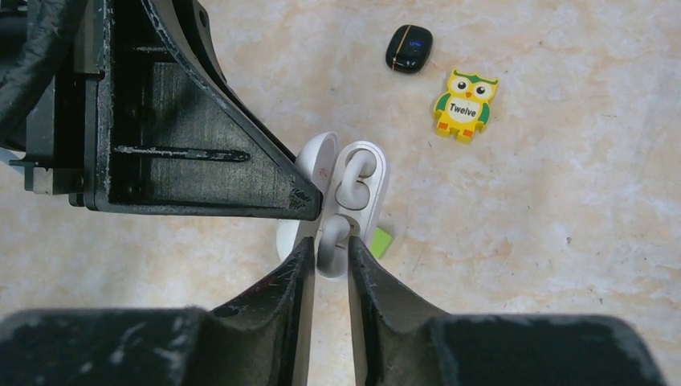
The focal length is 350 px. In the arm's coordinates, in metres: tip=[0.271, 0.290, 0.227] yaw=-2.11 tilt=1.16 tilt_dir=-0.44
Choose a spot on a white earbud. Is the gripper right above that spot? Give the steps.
White earbud: at (353, 196)
Spot straight below the gripper: (334, 244)
Offset right in the image: about 0.010 m
Offset up in the image: about 0.021 m
Image right, in the arm's axes = (cos(yaw), sin(yaw)) = (cos(-2.11), sin(-2.11)) = (-0.513, -0.858)
Image up, in the arm's axes = (-sin(yaw), cos(yaw)) = (0.858, -0.513)
Move = offset right * image right + offset up * image up = 0.010 * (-0.513, -0.858) + 0.021 * (0.858, -0.513) = (0.013, -0.019) m
Target = tip + move = (0.271, 0.290) + (0.013, -0.019) = (0.284, 0.271) m
Length of the move = sqrt(0.013^2 + (-0.019)^2) = 0.023 m
Lined up (within 0.02 m)? 0.023 >= 0.02, so no
